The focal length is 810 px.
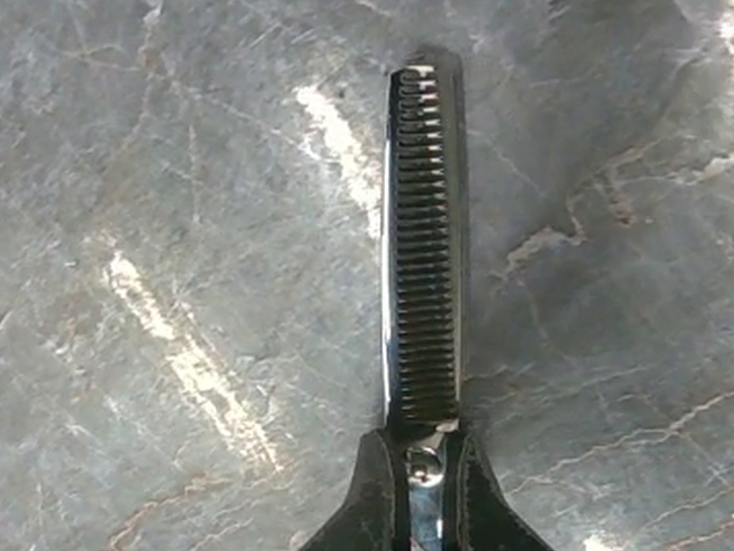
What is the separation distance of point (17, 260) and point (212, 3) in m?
0.06

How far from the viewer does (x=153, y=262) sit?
5.84 inches

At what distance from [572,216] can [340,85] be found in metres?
0.04

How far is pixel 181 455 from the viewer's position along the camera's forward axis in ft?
0.55

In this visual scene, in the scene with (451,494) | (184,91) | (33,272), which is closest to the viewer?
(451,494)

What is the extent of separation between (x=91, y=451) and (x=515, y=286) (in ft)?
0.33

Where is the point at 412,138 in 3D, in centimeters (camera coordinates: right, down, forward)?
(0.7, -2.1, 12.5)

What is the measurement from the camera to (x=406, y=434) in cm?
14.3

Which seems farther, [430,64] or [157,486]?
[157,486]

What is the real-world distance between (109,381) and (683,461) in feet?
0.36

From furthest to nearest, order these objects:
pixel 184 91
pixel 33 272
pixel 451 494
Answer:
pixel 33 272, pixel 184 91, pixel 451 494

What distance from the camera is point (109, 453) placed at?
17.2cm

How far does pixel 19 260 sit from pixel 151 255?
0.089ft

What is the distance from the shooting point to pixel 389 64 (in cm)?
12.2

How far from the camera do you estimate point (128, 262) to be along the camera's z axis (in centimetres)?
15.0

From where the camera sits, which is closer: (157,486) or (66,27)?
(66,27)

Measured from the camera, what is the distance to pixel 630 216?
0.12 metres

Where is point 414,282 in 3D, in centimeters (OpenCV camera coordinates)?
(0.8, 0.1, 13.3)

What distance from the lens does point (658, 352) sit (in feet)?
0.43

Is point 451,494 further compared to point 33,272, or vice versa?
point 33,272

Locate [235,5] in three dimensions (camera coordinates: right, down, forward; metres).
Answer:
(-0.019, -0.040, 0.125)

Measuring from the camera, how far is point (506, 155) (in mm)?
123

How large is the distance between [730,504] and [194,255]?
4.21 inches
